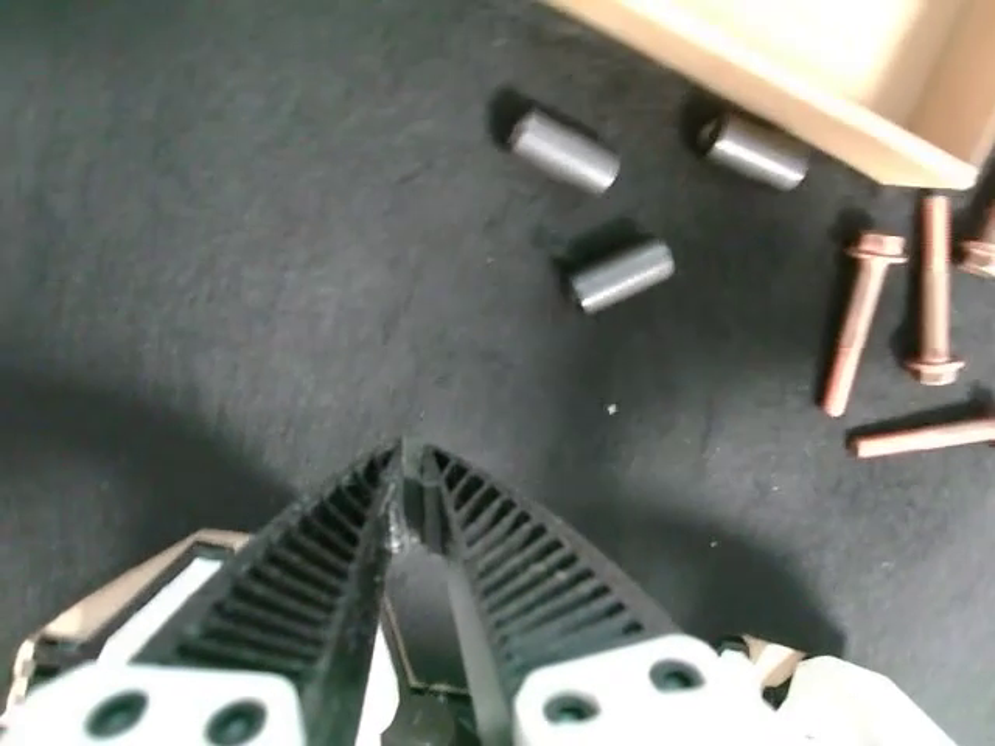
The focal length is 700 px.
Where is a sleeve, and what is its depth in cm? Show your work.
Position in the image: (621, 271)
Edges: (572, 298), (671, 253)
Size in pixels = √((671 − 572)² + (298 − 253)²) = 109 px
Physical size ≈ 3.9 cm
Depth = focal length × physical size / size in pixels = 700 × 3.9 / 109 = 25.0 cm
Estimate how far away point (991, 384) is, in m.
0.286
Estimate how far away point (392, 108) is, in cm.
23.8
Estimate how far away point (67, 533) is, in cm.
26.5
